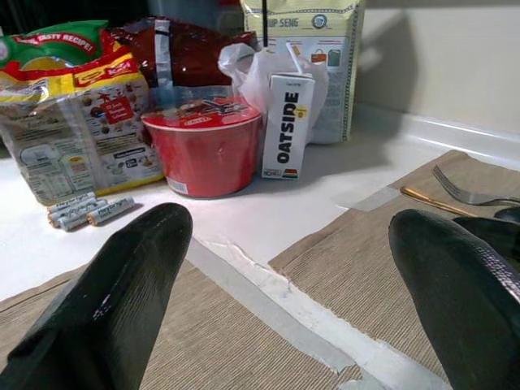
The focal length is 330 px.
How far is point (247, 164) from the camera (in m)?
0.360
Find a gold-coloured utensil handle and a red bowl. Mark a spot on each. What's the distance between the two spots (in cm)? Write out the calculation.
Gold-coloured utensil handle: at (410, 192), depth ~ 35.6 cm
Red bowl: at (205, 140), depth ~ 31.8 cm
Gap across the image ~ 22.2 cm
Depth gap = 35.6 - 31.8 = 3.8 cm
Total distance = sqrt(gap across the image**2 + depth gap**2) = sqrt(22.2**2 + 3.8**2) = 22.5 cm
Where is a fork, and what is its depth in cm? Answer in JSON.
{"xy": [470, 198], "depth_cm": 34.4}
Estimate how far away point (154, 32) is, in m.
0.384
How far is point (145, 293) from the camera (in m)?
0.071
